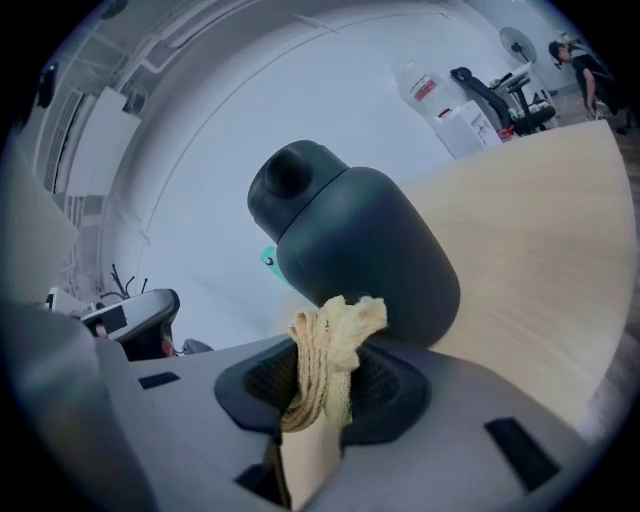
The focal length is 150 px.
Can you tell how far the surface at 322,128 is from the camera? 846 millimeters.
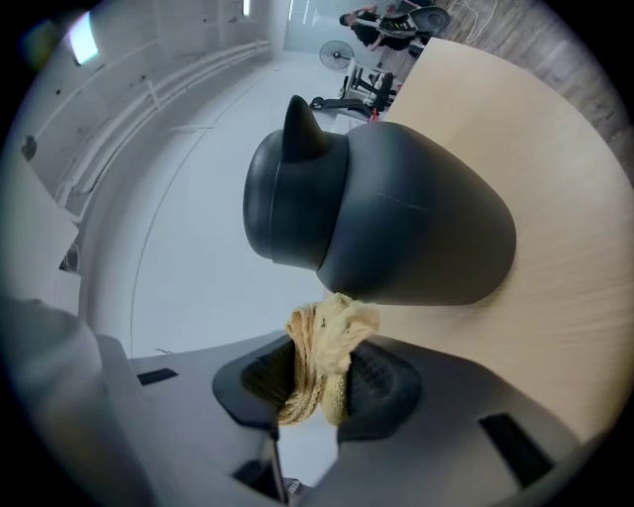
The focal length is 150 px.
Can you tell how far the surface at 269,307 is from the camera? 880 millimeters.
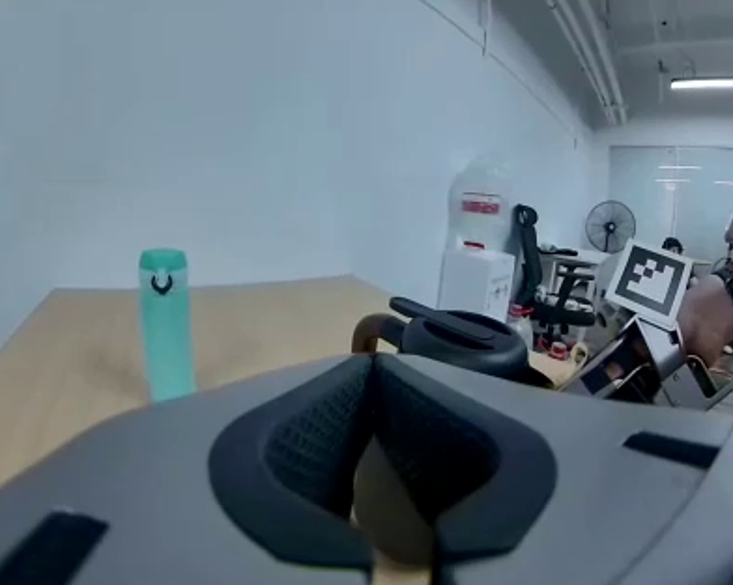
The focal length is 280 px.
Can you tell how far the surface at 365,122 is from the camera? 1032 millimeters.
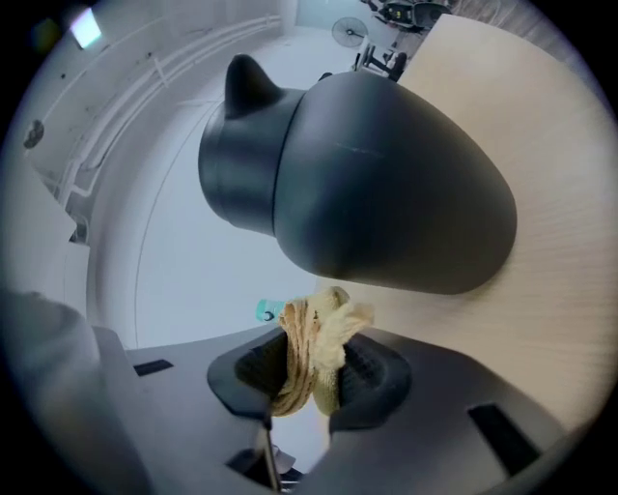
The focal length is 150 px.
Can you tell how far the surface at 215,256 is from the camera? 895 millimeters.
